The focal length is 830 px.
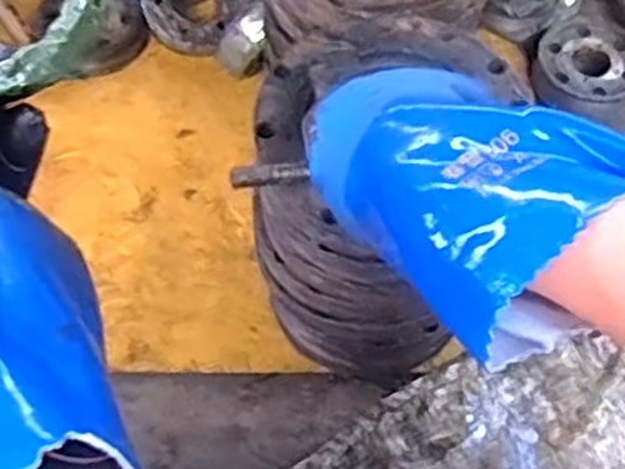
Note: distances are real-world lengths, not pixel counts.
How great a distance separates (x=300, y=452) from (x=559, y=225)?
537mm

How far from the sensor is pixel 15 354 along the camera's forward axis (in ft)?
0.725

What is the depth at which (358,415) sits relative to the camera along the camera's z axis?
79.3 centimetres

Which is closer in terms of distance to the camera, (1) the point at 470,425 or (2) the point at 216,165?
(1) the point at 470,425

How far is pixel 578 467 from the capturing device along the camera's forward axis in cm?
73.9

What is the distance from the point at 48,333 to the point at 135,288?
62.1 cm

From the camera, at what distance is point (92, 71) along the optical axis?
3.173 feet

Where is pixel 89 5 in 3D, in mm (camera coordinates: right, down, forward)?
(-98, -100, 361)

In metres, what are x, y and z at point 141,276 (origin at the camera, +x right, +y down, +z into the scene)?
(-0.176, 0.042, 0.857)

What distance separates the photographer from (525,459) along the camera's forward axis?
0.756 m

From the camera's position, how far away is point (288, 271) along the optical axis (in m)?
0.664

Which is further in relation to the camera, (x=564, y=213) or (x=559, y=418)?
(x=559, y=418)

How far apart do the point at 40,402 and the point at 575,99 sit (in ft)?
2.692

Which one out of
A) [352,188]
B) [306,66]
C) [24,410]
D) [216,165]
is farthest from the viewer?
[216,165]

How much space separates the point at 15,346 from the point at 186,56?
0.804m

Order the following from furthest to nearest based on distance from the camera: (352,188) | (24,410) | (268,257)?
(268,257)
(352,188)
(24,410)

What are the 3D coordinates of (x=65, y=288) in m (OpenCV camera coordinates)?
(-0.082, 0.018, 0.276)

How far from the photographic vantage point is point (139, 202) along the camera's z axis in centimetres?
90.3

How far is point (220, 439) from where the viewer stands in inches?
31.17

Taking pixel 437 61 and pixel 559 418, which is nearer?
pixel 437 61

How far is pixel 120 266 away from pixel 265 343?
0.172 meters

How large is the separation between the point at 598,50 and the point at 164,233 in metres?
0.536

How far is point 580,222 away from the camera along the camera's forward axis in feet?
0.996
